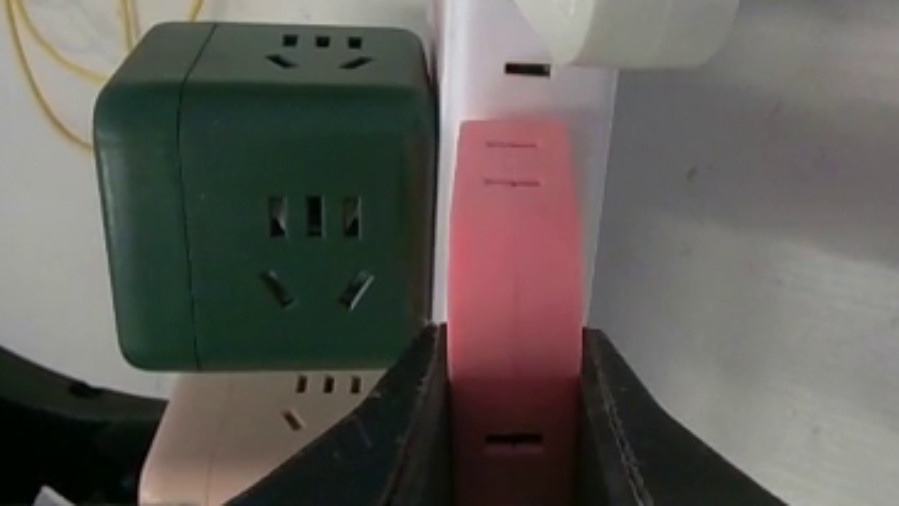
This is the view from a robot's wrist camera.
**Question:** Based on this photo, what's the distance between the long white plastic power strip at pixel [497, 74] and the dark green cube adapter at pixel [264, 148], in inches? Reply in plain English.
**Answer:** A string stretched from the long white plastic power strip at pixel [497, 74] to the dark green cube adapter at pixel [264, 148] would measure 1.6in.

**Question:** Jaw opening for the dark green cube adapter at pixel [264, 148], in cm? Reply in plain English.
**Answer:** The dark green cube adapter at pixel [264, 148] has a width of 5.5cm.

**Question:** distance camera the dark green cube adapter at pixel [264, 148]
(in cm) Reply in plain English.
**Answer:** The estimated depth of the dark green cube adapter at pixel [264, 148] from the camera is 16.0cm.

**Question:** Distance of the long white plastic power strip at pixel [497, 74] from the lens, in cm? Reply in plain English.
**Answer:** The long white plastic power strip at pixel [497, 74] appears at a camera distance of 15.1cm.

